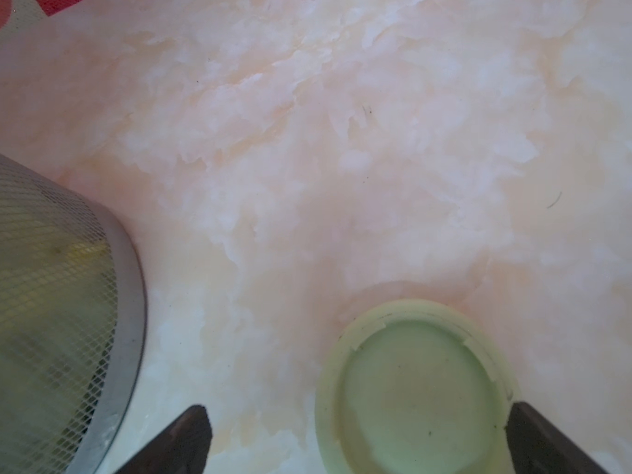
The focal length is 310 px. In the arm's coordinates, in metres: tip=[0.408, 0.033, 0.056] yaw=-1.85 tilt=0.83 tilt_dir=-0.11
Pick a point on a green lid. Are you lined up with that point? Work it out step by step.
Green lid: pixel (418, 412)
Going straight down, the gripper lands at: (372, 408)
Gap right in the image ≈ 0.019 m
Gap up in the image ≈ -0.001 m
Image right, in the arm's axes = (cos(yaw), sin(yaw)) = (cos(-1.85), sin(-1.85)) = (-0.276, -0.961)
Image up, in the arm's axes = (-sin(yaw), cos(yaw)) = (0.961, -0.276)
Move = gap right * image right + gap up * image up = 0.019 * (-0.276, -0.961) + (-0.001) * (0.961, -0.276) = (-0.006, -0.018) m
New position = tip + move = (0.408, 0.033) + (-0.006, -0.018) = (0.402, 0.015) m
Distance to move = sqrt((-0.006)^2 + (-0.018)^2) = 0.019 m
Lined up (within 0.02 m)? 0.019 < 0.02, so yes
